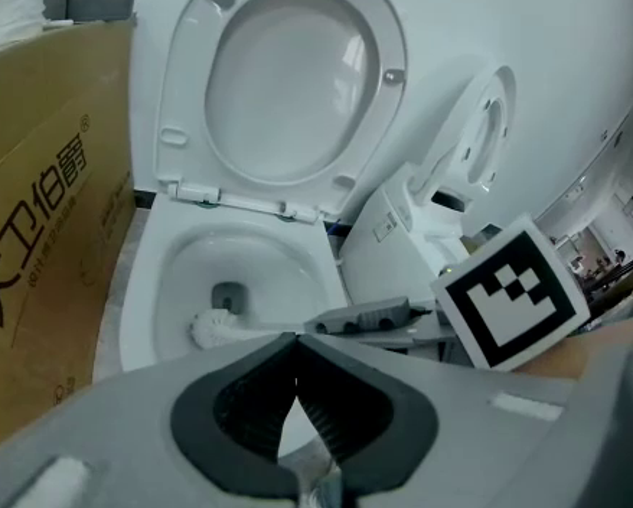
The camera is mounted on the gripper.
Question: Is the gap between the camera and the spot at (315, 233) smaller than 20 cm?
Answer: no

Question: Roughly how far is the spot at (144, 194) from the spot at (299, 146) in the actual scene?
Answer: about 65.2 cm

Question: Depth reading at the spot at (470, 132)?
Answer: about 50.9 cm

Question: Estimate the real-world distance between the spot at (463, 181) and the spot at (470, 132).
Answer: about 16.3 cm

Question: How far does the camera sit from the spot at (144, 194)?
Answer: about 61.9 cm

